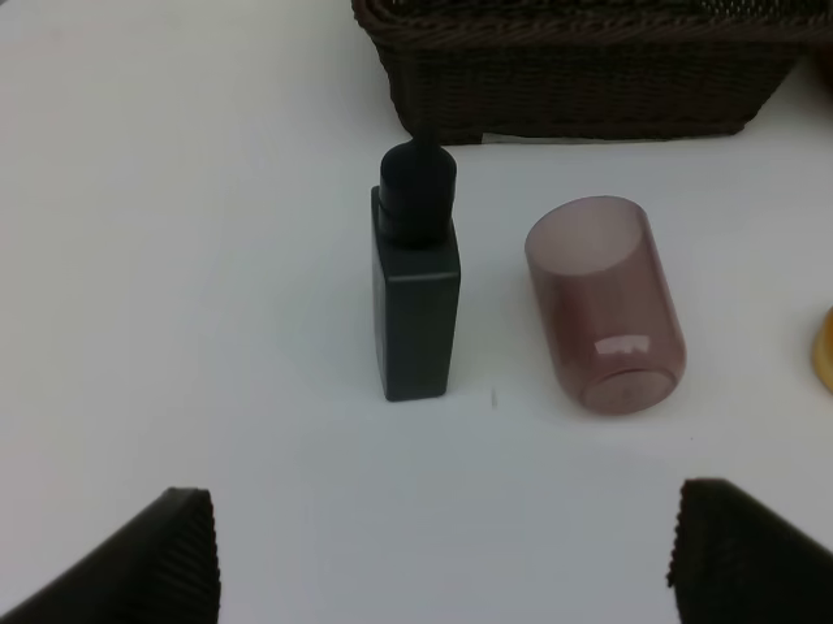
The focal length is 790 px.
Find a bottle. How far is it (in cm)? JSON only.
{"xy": [414, 241], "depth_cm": 32.3}
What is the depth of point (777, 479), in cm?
39.2
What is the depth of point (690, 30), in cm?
44.4
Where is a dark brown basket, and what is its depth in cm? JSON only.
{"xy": [510, 68], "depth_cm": 47.2}
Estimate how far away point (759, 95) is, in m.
0.51
